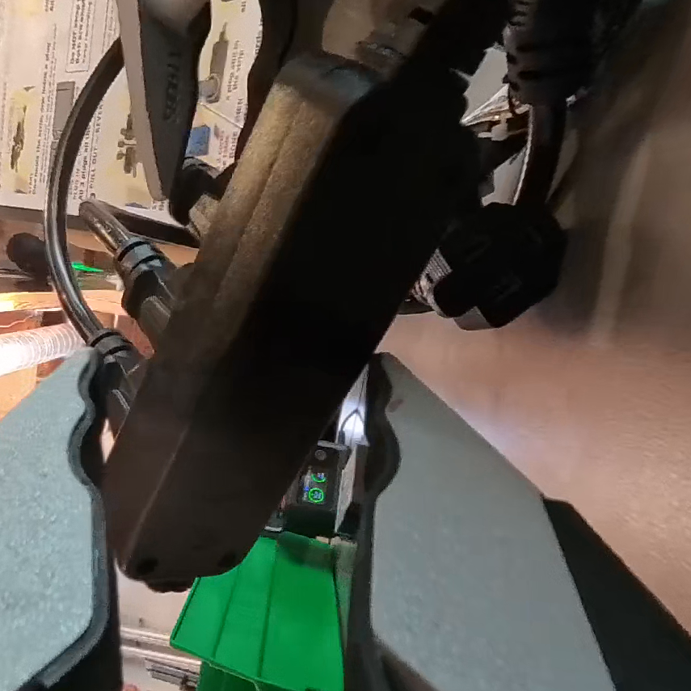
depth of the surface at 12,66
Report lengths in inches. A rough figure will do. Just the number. 21
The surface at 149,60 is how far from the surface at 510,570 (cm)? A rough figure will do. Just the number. 13
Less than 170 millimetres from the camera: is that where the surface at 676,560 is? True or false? true
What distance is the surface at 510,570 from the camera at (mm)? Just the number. 83
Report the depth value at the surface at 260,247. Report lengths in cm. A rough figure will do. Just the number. 12
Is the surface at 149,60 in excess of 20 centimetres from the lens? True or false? false
